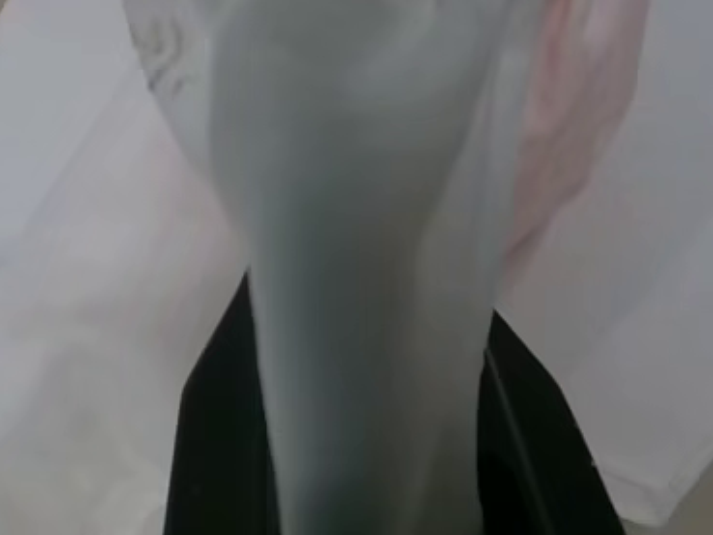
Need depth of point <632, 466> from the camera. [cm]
16.6 centimetres
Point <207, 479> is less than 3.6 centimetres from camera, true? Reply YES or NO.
NO
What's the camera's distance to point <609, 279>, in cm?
17.6 centimetres
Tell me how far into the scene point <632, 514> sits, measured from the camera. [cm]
16.4 centimetres
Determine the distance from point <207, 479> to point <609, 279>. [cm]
13.2 centimetres
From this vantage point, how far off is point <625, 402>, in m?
0.170 metres
